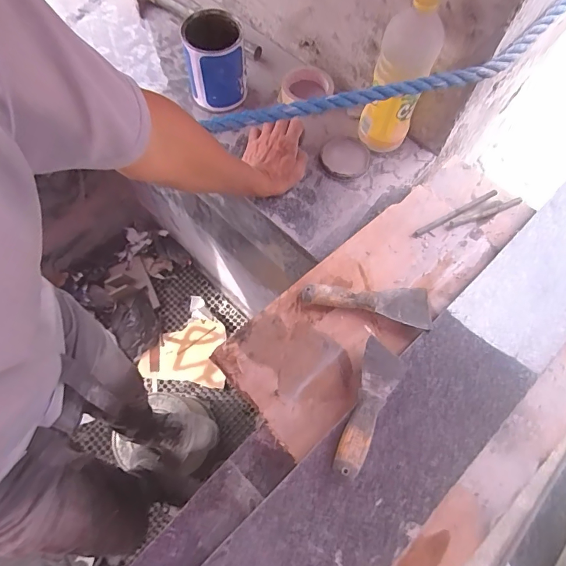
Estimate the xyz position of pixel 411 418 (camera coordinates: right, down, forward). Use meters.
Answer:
(0.163, 0.171, 0.511)

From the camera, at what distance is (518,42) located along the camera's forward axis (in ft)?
1.872

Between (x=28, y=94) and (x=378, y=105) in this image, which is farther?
(x=378, y=105)

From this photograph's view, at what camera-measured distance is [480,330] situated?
1.870 ft

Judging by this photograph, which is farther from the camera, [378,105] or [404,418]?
[378,105]

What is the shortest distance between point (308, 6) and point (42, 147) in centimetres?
62.4

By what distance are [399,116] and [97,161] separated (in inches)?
19.48

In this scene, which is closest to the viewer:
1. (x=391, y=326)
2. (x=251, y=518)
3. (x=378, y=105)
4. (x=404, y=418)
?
(x=251, y=518)

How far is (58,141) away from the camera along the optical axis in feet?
0.931

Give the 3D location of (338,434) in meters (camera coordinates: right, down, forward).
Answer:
(0.067, 0.185, 0.495)

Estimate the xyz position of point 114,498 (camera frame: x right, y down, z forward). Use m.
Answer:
(-0.285, 0.364, 0.685)

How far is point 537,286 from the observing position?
0.591 meters

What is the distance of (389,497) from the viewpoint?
0.474 metres

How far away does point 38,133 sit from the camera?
0.269 m

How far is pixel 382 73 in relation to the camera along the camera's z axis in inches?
24.14

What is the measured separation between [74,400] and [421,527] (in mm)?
467

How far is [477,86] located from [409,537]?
2.019 ft

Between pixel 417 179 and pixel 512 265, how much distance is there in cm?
21.7

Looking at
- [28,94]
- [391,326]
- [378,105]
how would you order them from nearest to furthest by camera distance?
1. [28,94]
2. [391,326]
3. [378,105]

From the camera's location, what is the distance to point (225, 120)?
21.81 inches

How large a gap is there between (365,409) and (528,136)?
4.146ft

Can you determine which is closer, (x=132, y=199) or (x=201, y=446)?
(x=201, y=446)

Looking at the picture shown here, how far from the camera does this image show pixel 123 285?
5.839 feet
